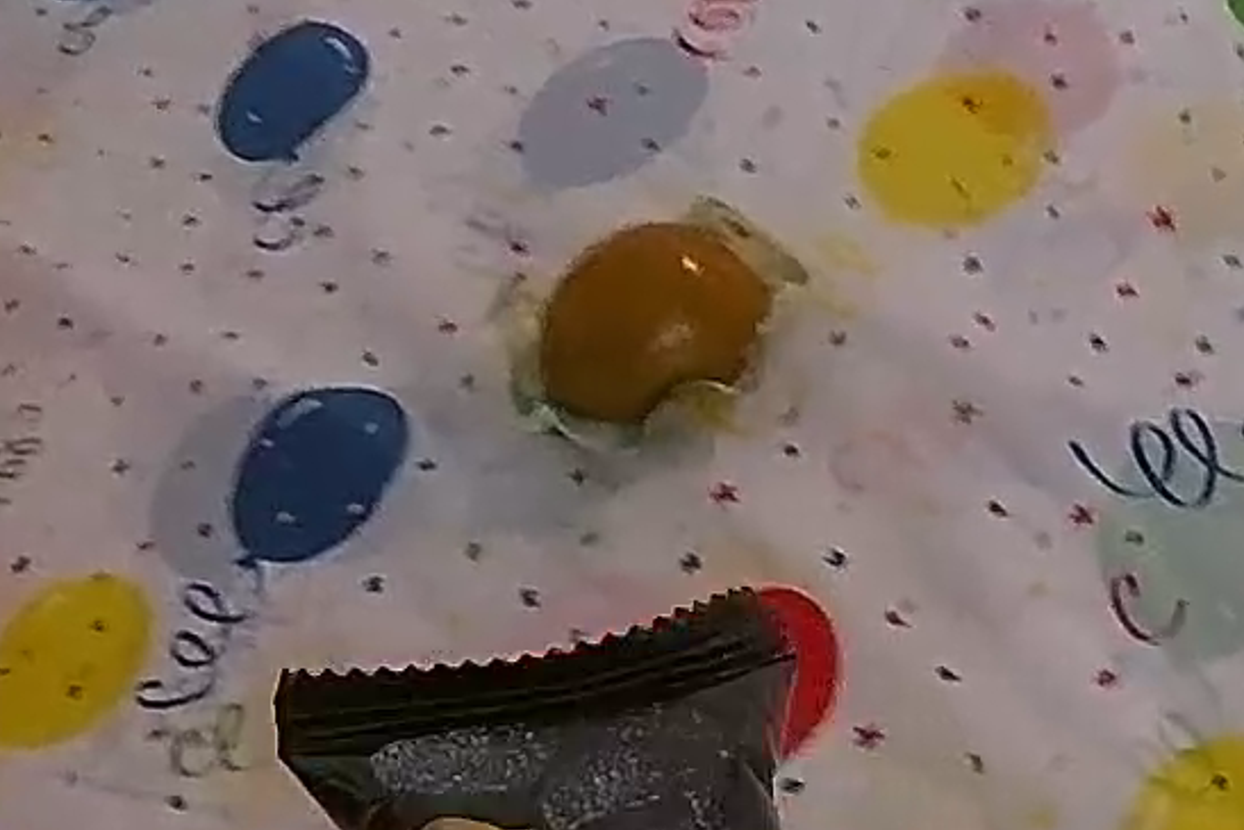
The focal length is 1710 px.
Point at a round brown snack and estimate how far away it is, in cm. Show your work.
Position in the image: (658, 312)
Edges: (540, 363), (759, 273)
Apparent size = √((759 − 540)² + (363 − 273)²) = 237 px
Real size ≈ 4.7 cm
Distance from the camera = focal length × real size ÷ apparent size = 1710 × 4.7 ÷ 237 = 33.9 cm
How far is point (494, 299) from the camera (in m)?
0.374
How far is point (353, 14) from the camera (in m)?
0.450
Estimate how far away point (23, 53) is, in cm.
48.2
